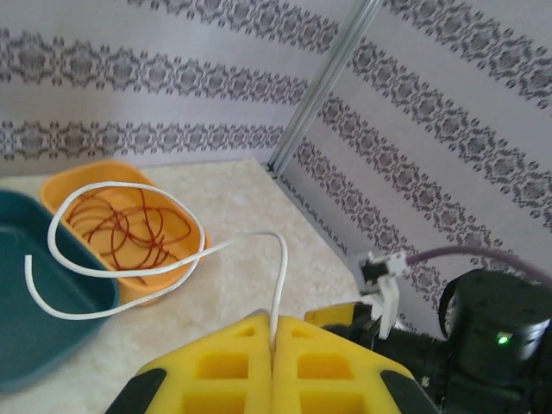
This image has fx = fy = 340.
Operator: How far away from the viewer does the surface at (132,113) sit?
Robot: 59.3 cm
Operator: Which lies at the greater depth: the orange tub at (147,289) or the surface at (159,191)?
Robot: The surface at (159,191)
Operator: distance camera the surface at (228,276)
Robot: 59.4 cm
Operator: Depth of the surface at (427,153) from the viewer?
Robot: 67.6 cm
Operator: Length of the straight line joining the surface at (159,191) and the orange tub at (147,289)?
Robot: 19.0 cm
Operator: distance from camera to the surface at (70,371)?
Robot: 39.4 cm
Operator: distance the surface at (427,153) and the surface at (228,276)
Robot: 45.9 cm
